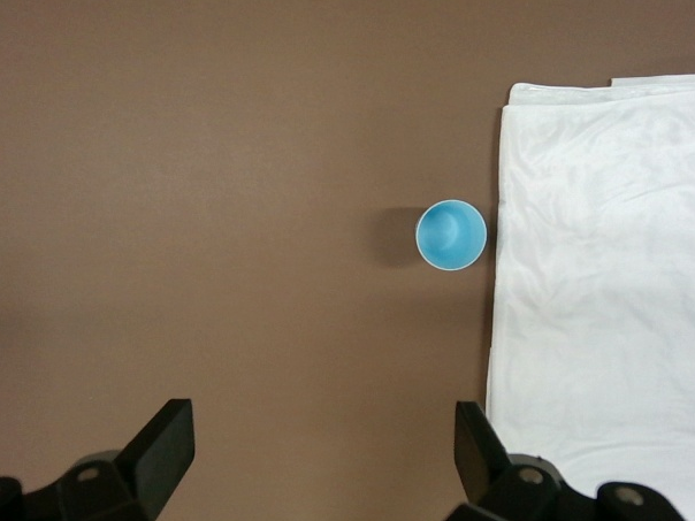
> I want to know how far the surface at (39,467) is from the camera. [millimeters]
616 mm
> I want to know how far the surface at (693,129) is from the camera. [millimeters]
534 mm
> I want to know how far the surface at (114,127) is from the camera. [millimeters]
556 mm
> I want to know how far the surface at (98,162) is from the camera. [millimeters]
562 mm
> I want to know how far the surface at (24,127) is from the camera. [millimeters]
558 mm
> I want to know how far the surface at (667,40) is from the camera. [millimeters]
530 mm
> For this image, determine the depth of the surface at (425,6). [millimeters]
532 mm
